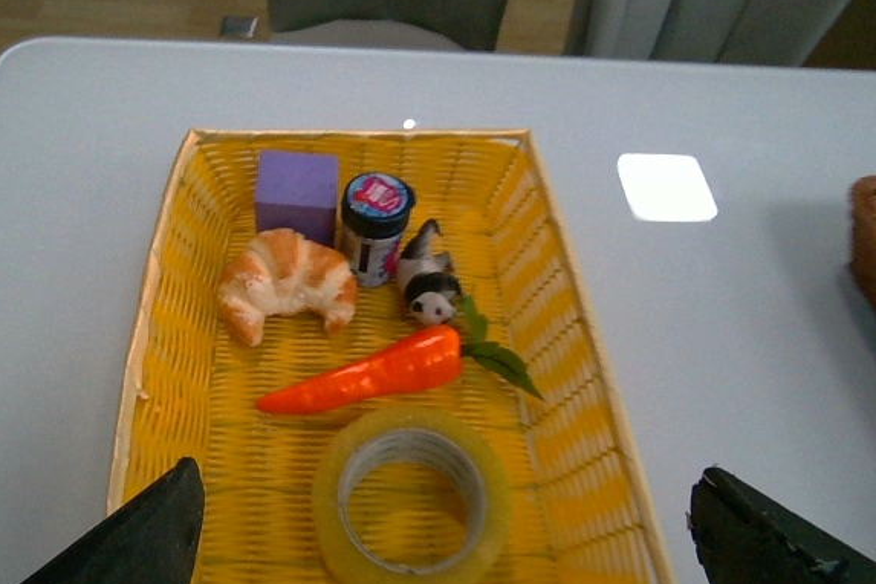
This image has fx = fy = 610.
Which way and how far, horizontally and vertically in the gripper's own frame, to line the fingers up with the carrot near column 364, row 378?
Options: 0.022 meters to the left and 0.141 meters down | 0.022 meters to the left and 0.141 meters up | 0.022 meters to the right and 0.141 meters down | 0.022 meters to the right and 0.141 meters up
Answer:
0.022 meters to the left and 0.141 meters down
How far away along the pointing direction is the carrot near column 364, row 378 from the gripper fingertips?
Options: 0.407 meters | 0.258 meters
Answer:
0.258 meters
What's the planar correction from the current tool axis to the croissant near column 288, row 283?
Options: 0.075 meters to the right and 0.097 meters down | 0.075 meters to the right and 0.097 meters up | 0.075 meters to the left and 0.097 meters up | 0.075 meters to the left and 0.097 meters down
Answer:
0.075 meters to the left and 0.097 meters down
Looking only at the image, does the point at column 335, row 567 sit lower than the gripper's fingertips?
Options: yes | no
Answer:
yes
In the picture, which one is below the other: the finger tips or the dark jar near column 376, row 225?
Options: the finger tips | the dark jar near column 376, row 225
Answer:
the finger tips
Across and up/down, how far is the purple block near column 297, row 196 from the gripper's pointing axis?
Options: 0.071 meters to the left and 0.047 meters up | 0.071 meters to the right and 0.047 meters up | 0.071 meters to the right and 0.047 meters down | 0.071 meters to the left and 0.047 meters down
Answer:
0.071 meters to the left and 0.047 meters down
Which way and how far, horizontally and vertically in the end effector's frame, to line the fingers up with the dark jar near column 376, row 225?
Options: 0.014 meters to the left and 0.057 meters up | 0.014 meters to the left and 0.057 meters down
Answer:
0.014 meters to the left and 0.057 meters down
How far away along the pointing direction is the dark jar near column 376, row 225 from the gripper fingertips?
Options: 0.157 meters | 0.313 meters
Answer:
0.313 meters
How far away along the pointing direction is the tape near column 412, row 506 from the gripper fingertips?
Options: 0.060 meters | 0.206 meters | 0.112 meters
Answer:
0.206 meters
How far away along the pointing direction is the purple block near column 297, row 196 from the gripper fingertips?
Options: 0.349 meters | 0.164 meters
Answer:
0.349 meters
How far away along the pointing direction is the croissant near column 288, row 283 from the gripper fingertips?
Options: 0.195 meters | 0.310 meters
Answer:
0.310 meters
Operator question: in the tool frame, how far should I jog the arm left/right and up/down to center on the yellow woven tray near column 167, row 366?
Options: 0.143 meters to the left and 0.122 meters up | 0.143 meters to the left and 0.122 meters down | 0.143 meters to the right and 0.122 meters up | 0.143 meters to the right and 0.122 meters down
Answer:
0.143 meters to the left and 0.122 meters down
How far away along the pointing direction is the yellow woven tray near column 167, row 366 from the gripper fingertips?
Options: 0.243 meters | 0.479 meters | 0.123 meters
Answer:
0.243 meters
